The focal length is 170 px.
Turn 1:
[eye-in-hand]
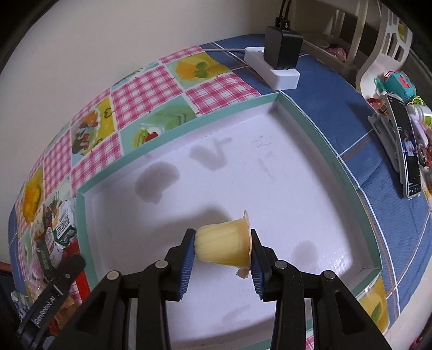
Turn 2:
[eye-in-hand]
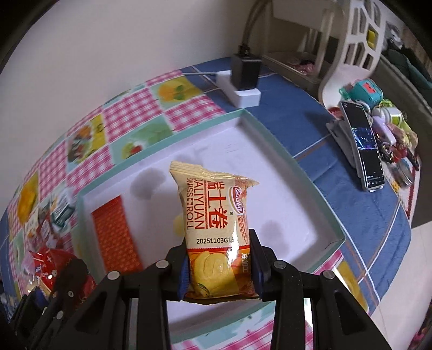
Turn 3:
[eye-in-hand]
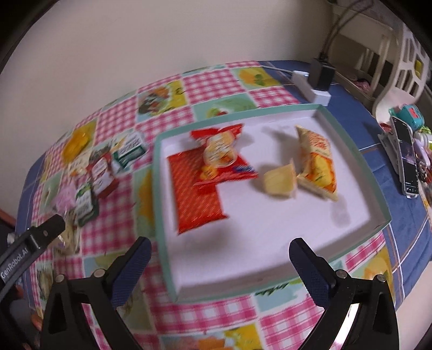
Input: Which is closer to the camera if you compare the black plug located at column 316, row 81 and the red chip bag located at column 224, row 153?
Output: the red chip bag
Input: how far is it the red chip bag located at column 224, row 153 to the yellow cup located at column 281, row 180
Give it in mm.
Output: approx. 69 mm
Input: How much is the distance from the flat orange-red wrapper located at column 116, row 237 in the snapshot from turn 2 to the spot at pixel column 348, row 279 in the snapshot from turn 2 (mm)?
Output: approx. 318 mm
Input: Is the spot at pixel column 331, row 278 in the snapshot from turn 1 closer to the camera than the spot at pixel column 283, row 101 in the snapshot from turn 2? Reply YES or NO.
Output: YES
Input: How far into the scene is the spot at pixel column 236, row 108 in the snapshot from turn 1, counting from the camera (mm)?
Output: approx. 171 mm
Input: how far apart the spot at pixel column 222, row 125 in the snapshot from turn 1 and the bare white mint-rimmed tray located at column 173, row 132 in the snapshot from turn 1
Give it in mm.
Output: approx. 57 mm
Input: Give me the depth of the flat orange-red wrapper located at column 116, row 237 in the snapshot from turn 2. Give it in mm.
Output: approx. 179 mm
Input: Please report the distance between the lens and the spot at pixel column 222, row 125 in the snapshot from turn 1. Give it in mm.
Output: approx. 184 mm
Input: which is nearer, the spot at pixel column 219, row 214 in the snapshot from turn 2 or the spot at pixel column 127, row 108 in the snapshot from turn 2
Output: the spot at pixel column 219, row 214 in the snapshot from turn 2
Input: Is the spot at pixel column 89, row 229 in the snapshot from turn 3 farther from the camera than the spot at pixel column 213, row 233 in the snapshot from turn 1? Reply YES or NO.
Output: YES
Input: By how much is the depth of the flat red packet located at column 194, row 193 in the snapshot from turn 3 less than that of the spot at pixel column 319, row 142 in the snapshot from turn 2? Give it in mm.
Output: 45 mm
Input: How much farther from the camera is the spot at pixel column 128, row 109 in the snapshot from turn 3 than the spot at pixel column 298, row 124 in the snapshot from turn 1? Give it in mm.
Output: 160 mm
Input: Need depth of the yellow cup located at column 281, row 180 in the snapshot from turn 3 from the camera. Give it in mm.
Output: approx. 174 mm
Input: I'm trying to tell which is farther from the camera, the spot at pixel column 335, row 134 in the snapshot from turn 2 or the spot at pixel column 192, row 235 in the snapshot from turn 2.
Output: the spot at pixel column 335, row 134 in the snapshot from turn 2
